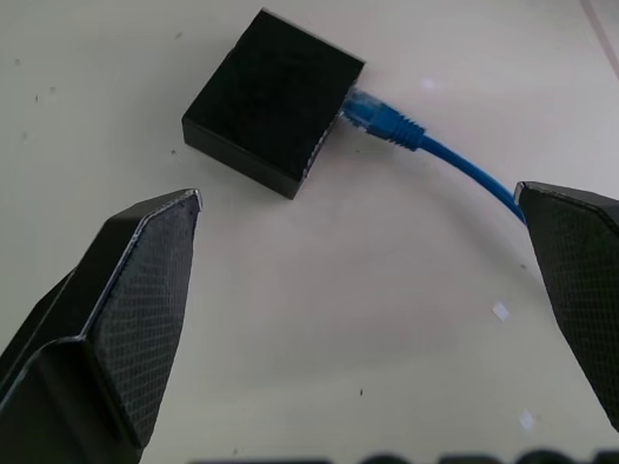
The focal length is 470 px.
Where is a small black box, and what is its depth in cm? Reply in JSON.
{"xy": [263, 116], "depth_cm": 15.8}
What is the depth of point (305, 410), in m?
0.14
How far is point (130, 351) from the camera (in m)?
0.07
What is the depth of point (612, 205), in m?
0.08
